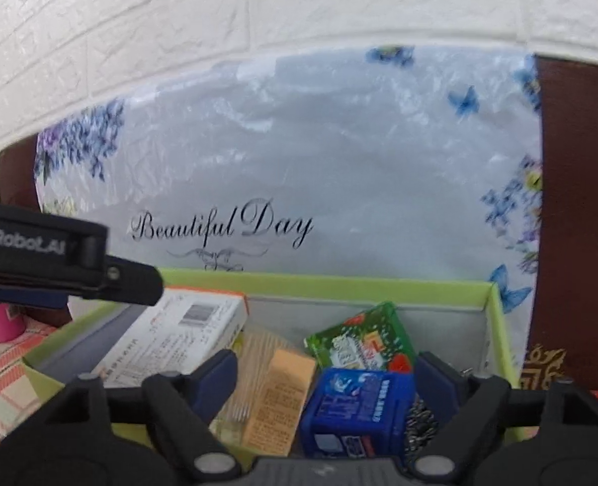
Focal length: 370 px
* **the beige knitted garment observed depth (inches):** no beige knitted garment visible
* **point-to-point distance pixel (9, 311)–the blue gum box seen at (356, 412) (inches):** 19
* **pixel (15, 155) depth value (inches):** 15
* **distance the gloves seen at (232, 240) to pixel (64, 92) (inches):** no gloves in view
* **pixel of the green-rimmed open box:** (323, 283)
